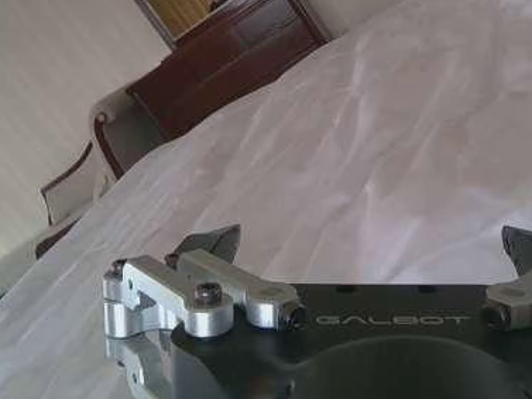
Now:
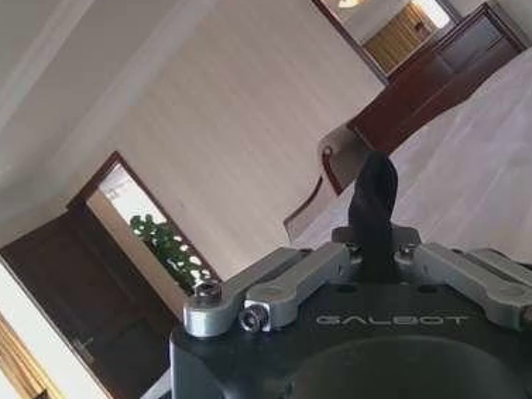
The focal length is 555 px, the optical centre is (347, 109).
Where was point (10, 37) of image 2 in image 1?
out of view
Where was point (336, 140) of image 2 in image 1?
[112, 106]
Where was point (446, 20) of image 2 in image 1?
out of view
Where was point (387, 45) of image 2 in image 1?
[175, 2]
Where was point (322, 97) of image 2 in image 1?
[97, 54]
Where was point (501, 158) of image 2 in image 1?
[318, 206]
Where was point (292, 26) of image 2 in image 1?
out of view
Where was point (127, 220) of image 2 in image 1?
out of view
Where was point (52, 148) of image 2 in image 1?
out of view
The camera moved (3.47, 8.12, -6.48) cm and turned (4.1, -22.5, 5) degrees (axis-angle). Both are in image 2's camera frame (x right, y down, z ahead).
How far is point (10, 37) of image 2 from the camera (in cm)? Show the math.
Same point in image 1: out of view, so can't triangulate
Depth: about 329.4 cm
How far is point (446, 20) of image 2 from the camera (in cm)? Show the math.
Same point in image 1: out of view, so can't triangulate
Depth: about 363.6 cm
